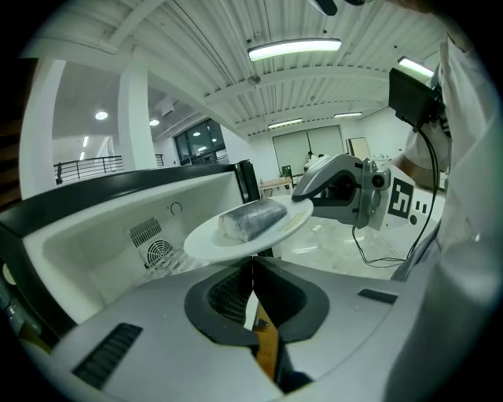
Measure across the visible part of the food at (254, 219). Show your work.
Real size ≈ 7.2 cm
Opposite edges: (224, 232), (285, 207)
Apparent size = √((285 - 224)² + (232 - 207)²) = 66 px
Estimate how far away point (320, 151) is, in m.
4.88
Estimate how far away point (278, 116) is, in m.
3.45
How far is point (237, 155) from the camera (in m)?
5.60
